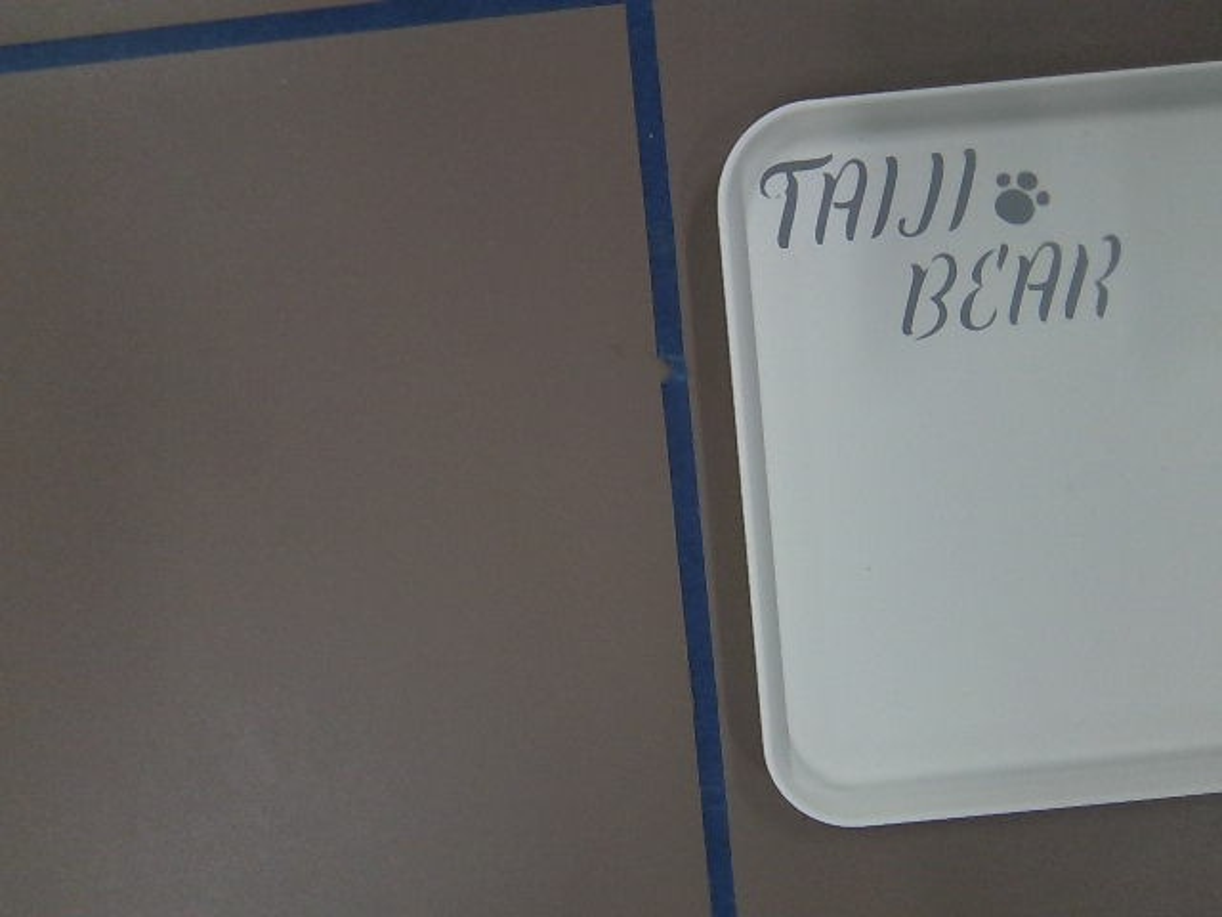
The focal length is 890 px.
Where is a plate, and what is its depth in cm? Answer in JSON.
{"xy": [993, 554], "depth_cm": 33.5}
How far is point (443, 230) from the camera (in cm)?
32.7
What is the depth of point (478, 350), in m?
0.332
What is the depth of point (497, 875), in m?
0.353
